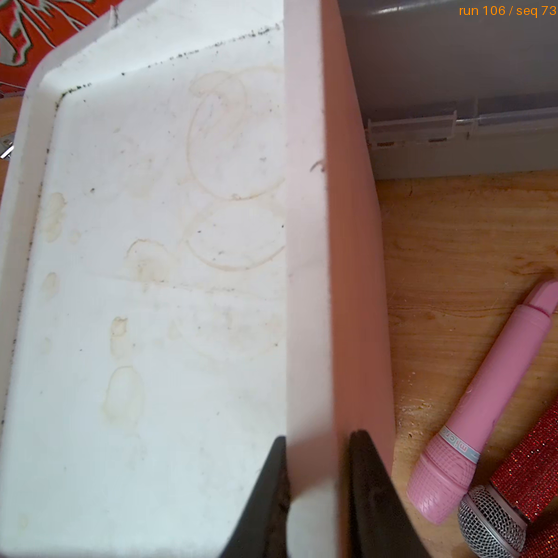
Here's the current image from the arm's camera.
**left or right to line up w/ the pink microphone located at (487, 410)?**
right

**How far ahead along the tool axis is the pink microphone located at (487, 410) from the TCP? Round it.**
14 cm

